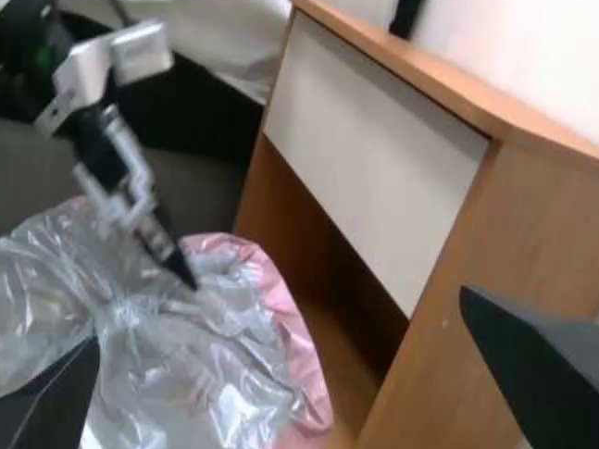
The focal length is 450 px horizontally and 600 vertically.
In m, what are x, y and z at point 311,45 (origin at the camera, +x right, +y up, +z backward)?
(0.015, 0.181, -0.627)

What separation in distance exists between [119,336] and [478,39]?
735 millimetres

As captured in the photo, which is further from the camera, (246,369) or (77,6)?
(77,6)

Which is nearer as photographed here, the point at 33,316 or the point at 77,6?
the point at 33,316

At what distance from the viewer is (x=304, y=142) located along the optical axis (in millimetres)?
631

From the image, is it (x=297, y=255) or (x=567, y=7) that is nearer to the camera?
(x=567, y=7)

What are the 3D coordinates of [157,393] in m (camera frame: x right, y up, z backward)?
(-0.086, -0.077, -0.262)

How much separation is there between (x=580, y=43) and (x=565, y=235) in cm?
28.3

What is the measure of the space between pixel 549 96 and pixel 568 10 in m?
0.091

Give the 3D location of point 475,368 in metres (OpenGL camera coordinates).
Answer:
(0.203, -0.127, -0.541)

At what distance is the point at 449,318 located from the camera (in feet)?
1.552

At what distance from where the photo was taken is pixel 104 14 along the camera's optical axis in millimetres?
601

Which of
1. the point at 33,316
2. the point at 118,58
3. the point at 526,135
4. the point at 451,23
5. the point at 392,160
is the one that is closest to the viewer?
the point at 33,316

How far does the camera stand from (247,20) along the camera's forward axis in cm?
72.1

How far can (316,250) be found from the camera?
0.882m

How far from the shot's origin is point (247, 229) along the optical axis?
0.783 metres

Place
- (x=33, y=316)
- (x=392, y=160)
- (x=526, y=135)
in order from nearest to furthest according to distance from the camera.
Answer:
(x=33, y=316)
(x=526, y=135)
(x=392, y=160)

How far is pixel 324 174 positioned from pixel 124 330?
0.354 metres

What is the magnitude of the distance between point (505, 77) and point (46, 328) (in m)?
0.735

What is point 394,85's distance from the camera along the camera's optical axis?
49.5 cm

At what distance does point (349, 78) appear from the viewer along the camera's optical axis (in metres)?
0.556

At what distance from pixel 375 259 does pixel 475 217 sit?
0.115 metres

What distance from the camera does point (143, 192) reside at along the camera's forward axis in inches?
12.34
